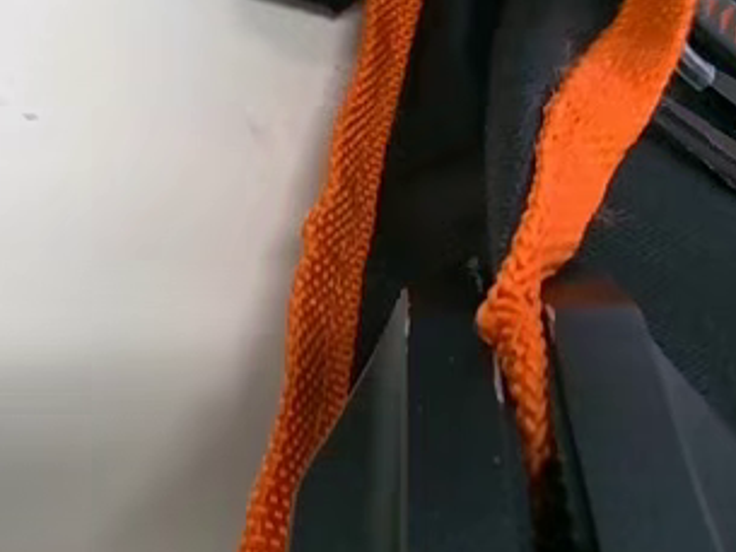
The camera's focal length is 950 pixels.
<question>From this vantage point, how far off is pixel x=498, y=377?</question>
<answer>Depth: 7.2 cm.</answer>
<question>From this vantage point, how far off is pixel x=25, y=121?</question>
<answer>Depth: 11.4 cm.</answer>
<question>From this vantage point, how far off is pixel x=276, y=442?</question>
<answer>Depth: 11.5 cm.</answer>
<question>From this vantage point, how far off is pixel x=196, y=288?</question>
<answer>Depth: 11.8 cm.</answer>
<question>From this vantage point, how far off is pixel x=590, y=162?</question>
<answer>Depth: 11.5 cm.</answer>
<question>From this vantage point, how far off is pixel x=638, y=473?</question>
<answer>Depth: 6.4 cm.</answer>
